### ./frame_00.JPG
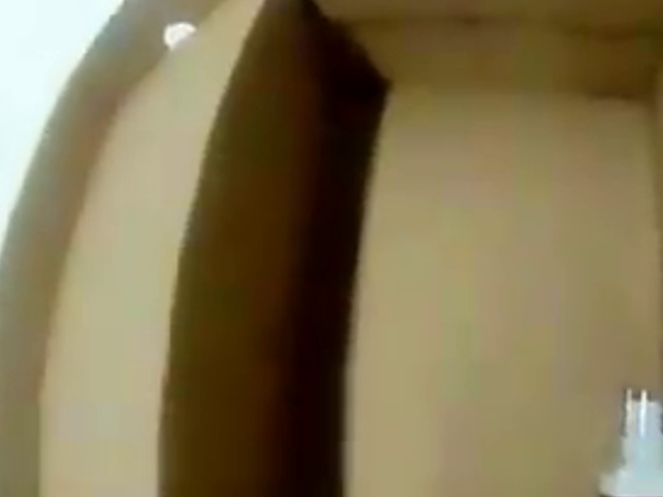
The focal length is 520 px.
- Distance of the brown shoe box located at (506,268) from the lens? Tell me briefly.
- Depth: 19.5 centimetres.
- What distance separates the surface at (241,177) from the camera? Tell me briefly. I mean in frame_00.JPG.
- 16.1 centimetres.
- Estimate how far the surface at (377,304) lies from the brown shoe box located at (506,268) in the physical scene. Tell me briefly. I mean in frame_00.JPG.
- Somewhere around 5.3 centimetres.
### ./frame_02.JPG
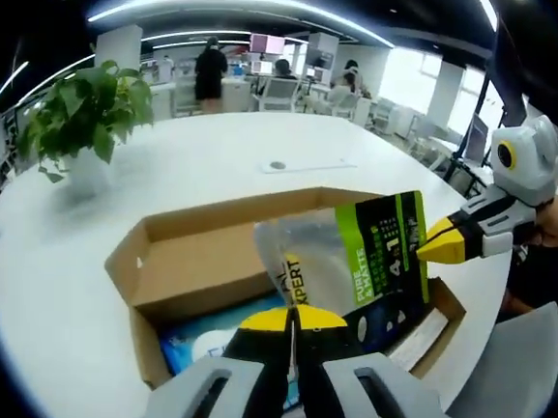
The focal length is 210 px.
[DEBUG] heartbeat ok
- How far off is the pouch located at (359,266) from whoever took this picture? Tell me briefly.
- 13.7 centimetres from the camera.
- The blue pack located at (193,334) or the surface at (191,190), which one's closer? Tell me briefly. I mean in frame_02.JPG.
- Pretty sure it's the blue pack located at (193,334).
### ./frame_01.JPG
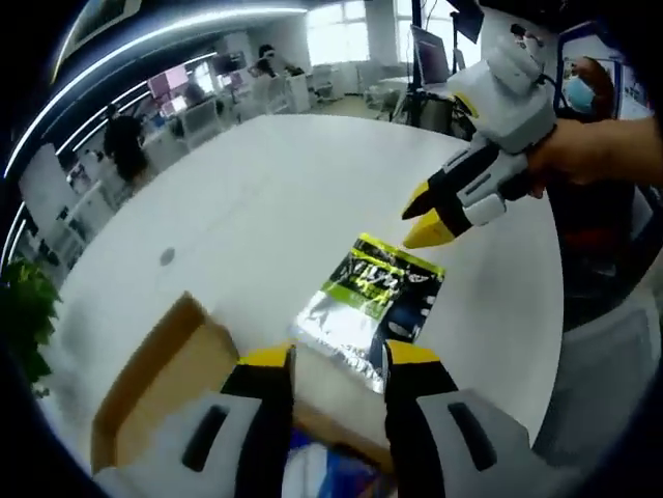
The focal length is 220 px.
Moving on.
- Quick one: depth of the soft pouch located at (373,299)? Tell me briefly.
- Approximately 23.2 centimetres.
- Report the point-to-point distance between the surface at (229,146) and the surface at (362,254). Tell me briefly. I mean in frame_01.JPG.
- ~64.8 centimetres
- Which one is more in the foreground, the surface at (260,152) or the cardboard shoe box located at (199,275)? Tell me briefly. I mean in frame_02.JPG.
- The nearer one is the cardboard shoe box located at (199,275).
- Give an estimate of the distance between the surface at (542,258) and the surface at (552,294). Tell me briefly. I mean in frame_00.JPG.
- roughly 1.6 centimetres
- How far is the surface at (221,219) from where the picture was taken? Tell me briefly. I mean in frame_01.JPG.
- Looks like 35.7 centimetres.
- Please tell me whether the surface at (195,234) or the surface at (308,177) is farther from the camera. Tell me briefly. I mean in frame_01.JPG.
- The surface at (308,177) is deeper.
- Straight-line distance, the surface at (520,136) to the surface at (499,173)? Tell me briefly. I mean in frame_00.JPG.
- About 2.2 centimetres, straight-line.
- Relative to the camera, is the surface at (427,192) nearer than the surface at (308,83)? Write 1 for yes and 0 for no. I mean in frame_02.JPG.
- 1
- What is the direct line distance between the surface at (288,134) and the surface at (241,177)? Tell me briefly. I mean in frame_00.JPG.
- Around 3.6 centimetres.
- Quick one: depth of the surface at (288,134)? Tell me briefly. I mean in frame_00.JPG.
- It's roughly 18.8 centimetres from the lens.
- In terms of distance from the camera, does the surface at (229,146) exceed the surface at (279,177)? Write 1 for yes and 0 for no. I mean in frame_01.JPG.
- 1
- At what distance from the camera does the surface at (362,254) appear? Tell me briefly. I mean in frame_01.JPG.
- Estimated at 27.4 centimetres.
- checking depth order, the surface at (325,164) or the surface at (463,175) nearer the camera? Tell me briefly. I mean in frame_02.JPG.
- the surface at (325,164)
